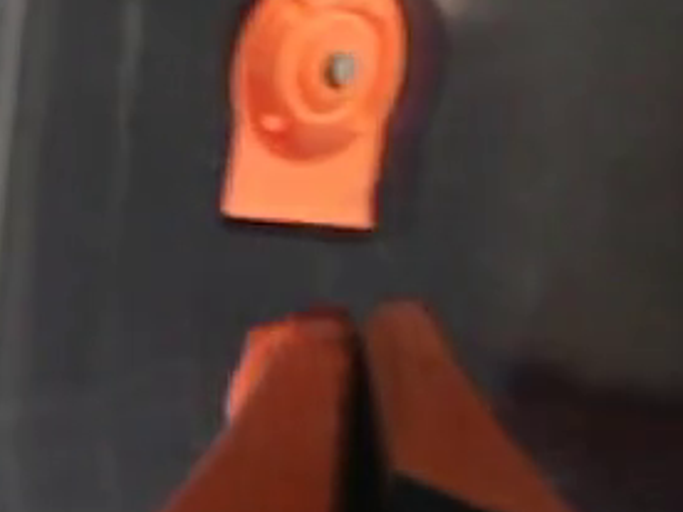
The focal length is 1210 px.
The photo places the surface at (503,16) at a depth of 0.21 m.
Looking through the camera, the surface at (367,362) is about 0.11 m away.
A straight line from the surface at (367,362) to the surface at (459,53) would be 0.12 m long.
In camera coordinates, the surface at (629,100) has a depth of 0.20 m.
Looking through the camera, the surface at (619,147) is about 0.20 m away.
